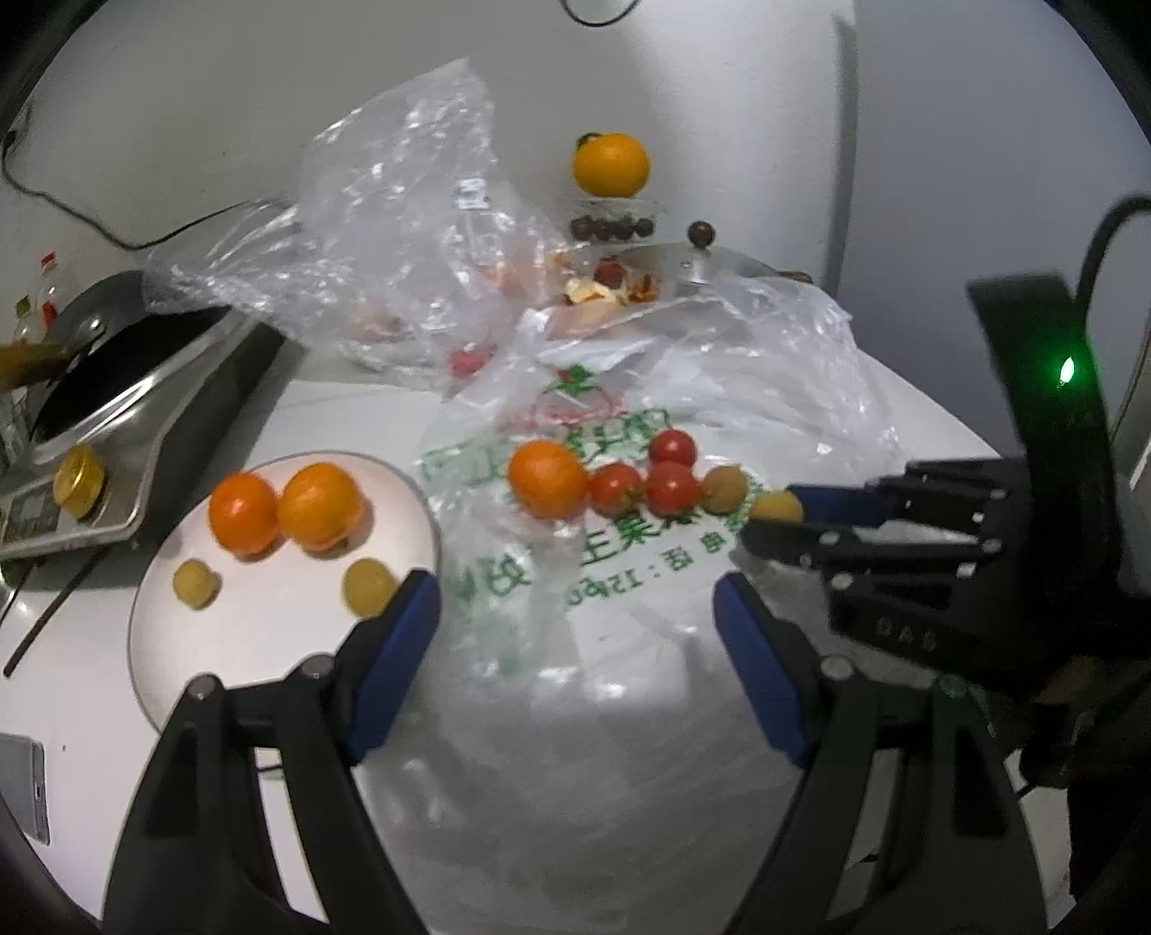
[request] If the photo is rotated 180 degrees, on which side of the tangerine at (545, 475) does the orange at (321, 504) appear, right or left?
A: right
B: left
[reply] A
[request] If this photo were printed as a transparency, would the white plate at (278, 608) appear on the right or left when viewed face-up?
A: left
B: right
[reply] A
